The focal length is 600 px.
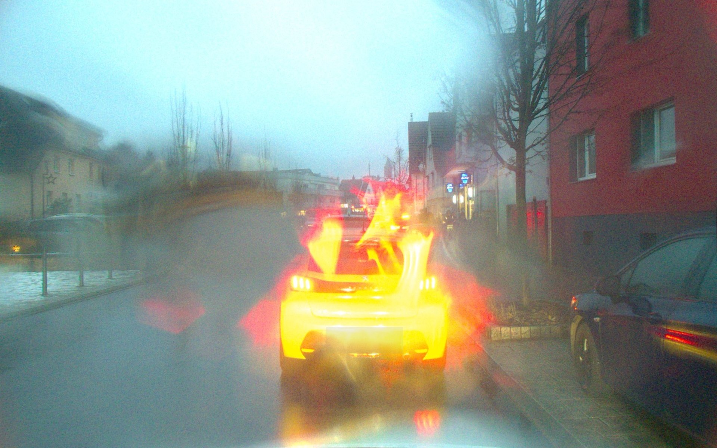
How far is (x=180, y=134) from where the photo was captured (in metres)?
23.8

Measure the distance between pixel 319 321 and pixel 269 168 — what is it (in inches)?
1539

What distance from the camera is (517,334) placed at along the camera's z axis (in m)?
7.73

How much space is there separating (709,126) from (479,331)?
5.49 m

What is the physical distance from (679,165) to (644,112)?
214cm

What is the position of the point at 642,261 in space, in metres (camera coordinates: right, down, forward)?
(2.08, 0.29, 4.50)

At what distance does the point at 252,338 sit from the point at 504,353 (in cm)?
328

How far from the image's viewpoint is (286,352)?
18.6 feet

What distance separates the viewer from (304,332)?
5636 millimetres

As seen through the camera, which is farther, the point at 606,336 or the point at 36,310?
the point at 36,310

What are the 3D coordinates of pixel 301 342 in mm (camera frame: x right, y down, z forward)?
(-587, 1086, 5630)

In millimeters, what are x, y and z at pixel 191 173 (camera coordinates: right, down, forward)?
(-7905, -2019, 27491)

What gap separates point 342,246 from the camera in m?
6.06

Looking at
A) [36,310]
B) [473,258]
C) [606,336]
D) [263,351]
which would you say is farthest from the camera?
[473,258]

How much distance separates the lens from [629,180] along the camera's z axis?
515 inches

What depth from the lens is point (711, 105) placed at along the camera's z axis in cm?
1004

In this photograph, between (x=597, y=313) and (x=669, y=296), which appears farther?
(x=597, y=313)

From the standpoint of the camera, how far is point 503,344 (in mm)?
7439

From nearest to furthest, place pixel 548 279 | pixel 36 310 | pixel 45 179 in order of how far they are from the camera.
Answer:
pixel 36 310 < pixel 548 279 < pixel 45 179

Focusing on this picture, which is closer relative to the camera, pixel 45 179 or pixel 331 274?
pixel 331 274

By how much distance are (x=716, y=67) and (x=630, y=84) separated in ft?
9.76

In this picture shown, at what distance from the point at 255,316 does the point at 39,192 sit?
1534 inches

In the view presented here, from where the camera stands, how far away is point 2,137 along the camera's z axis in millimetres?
18179
